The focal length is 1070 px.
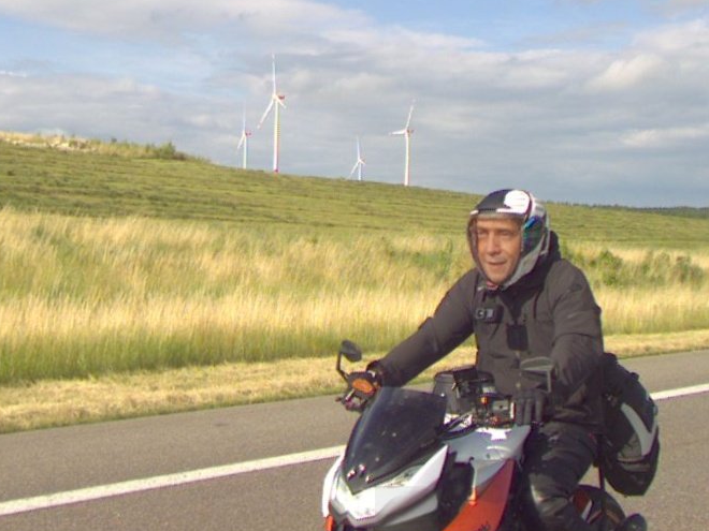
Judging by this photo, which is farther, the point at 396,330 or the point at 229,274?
the point at 229,274

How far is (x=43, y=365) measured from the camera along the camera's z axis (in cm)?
1376

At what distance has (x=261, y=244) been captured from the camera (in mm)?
40902

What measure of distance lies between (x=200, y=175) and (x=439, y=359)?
7190cm

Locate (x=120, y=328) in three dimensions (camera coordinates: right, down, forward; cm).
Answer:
(-345, 90, 1540)

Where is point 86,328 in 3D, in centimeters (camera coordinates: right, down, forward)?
(-412, 94, 1596)

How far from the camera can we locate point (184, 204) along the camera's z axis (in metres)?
56.5

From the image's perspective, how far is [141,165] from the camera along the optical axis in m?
77.5

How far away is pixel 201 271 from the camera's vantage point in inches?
1283

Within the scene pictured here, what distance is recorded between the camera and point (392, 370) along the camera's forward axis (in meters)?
4.06

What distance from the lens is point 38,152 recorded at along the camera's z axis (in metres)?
72.4

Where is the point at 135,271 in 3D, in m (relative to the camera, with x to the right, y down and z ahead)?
(-5.48, 0.15, 26.20)

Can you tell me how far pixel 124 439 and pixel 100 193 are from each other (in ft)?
153

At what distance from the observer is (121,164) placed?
246 ft

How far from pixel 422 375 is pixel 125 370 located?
10973mm

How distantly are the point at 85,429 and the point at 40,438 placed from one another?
2.11 ft

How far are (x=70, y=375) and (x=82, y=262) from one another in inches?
586

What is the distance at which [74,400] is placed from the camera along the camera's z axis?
11.7m

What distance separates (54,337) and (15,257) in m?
15.7
